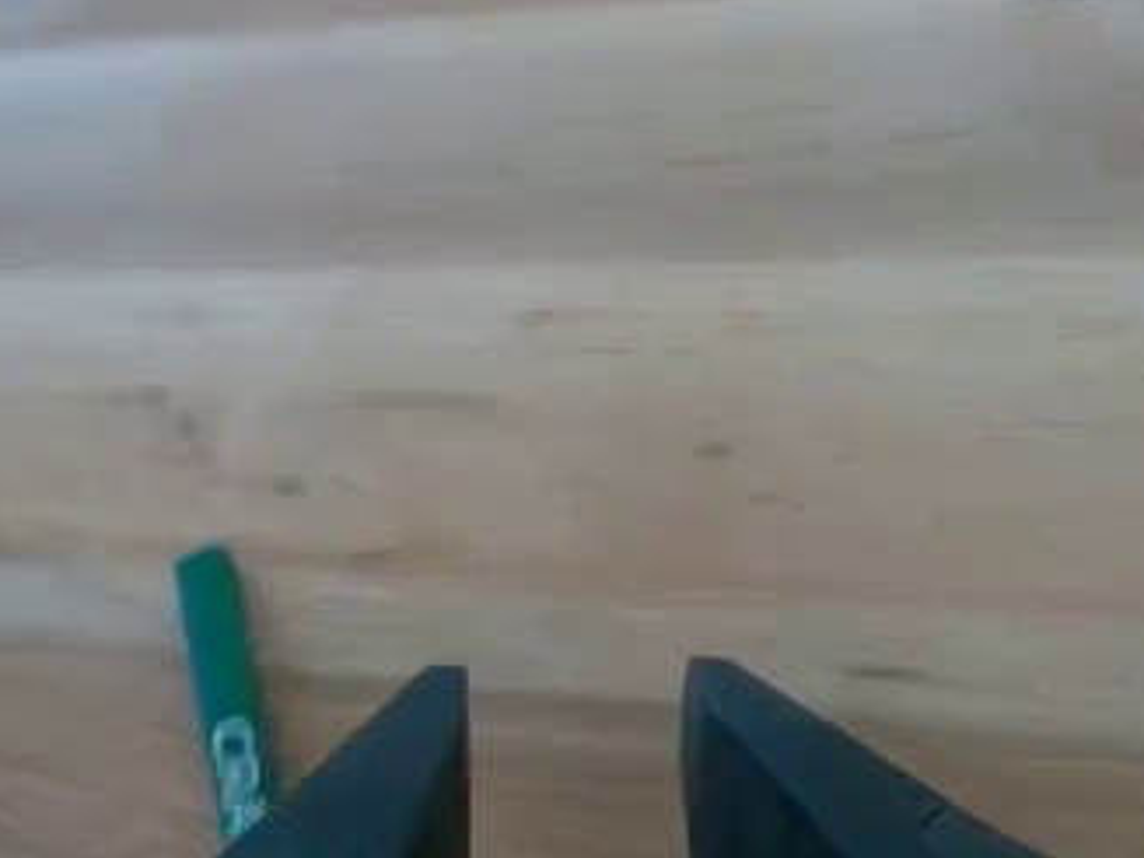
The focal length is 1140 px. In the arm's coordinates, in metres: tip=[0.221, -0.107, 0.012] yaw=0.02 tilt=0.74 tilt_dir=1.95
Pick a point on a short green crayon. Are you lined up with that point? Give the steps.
Short green crayon: pixel (225, 695)
Going straight down, the gripper lands at: (631, 747)
Gap right in the picture: about -0.050 m
Gap up in the picture: about 0.007 m
Picture right, in the arm's axes = (cos(yaw), sin(yaw)) = (cos(0.02), sin(0.02)) = (1.000, 0.020)
Picture up, in the arm's axes = (-sin(yaw), cos(yaw)) = (-0.020, 1.000)
Move = gap right * picture right + gap up * picture up = -0.050 * (1.000, 0.020) + 0.007 * (-0.020, 1.000) = (-0.050, 0.006) m
Target = tip + move = (0.221, -0.107) + (-0.050, 0.006) = (0.171, -0.101) m
Distance to move = sqrt((-0.050)^2 + 0.006^2) = 0.050 m
Lined up (within 0.02 m)? 0.050 >= 0.02, so no
